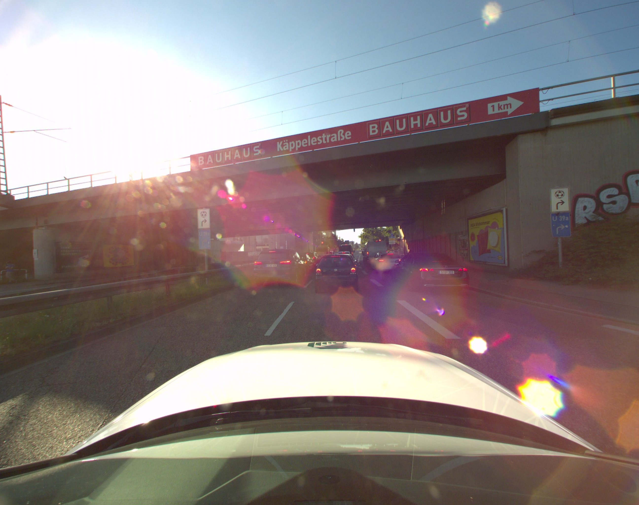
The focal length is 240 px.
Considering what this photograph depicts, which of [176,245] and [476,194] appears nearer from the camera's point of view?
[476,194]

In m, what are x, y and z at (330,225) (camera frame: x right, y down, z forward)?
(0.97, -3.52, 34.13)

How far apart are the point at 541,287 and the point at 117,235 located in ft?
121

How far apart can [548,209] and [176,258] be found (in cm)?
4166

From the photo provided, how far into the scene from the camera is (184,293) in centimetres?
807

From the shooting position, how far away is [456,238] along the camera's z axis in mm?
17060

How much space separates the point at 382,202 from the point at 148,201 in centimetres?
1819

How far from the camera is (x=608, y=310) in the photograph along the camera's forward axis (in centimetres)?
538

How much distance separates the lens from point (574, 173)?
9760mm

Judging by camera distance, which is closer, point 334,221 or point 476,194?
point 476,194

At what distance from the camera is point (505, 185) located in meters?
11.3

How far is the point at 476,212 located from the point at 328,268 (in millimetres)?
9369

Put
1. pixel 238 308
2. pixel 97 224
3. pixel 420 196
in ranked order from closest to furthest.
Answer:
pixel 238 308, pixel 420 196, pixel 97 224

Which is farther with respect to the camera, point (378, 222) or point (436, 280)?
point (378, 222)

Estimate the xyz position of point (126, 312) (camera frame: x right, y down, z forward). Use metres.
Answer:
(-4.72, 1.45, 5.72)

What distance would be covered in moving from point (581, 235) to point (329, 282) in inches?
387

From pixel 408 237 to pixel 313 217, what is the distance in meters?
15.1

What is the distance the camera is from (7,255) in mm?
47878

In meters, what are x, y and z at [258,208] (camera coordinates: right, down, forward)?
(-4.97, -3.23, 18.21)

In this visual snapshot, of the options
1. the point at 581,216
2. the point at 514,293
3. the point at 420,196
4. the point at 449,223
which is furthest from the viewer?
the point at 449,223

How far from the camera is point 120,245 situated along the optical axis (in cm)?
2796

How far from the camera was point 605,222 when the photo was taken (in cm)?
939

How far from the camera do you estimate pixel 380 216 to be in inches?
1010
